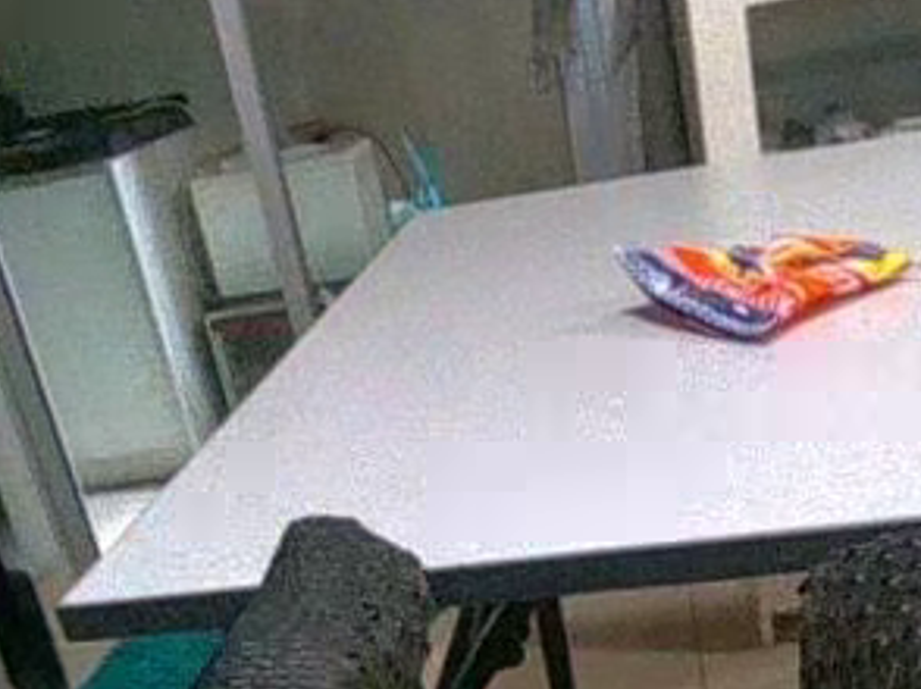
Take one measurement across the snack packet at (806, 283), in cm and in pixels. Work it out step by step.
True span ≈ 12.5 cm
Endpoints: (649, 296), (896, 277)
Apparent span = sqrt((896 - 649)^2 + (296 - 277)^2) = 248 px
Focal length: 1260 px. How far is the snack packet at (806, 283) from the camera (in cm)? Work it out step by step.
Depth = focal length * true span / apparent span = 1260 * 12.5 / 248 = 63.5 cm
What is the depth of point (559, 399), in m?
0.584
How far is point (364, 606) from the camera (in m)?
0.090
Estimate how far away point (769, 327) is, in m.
0.603
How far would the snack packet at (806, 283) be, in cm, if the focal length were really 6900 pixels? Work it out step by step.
Depth = focal length * true span / apparent span = 6900 * 12.5 / 248 = 347.8 cm
